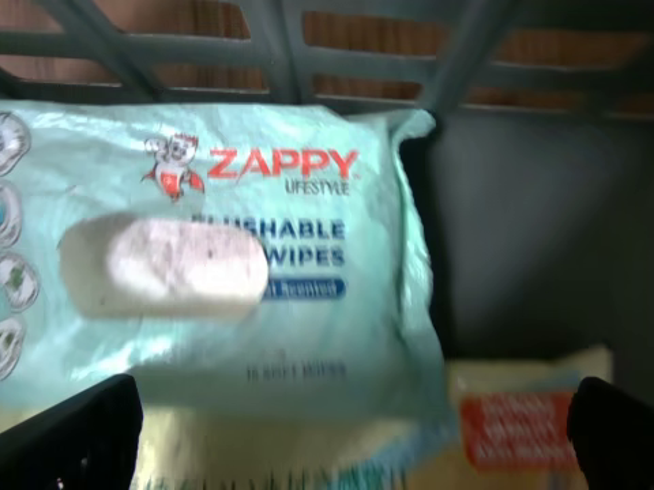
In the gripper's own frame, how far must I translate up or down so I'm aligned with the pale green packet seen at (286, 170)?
up by 4.4 cm
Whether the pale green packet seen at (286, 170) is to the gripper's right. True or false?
false
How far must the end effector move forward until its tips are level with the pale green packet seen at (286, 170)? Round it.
~1 inch
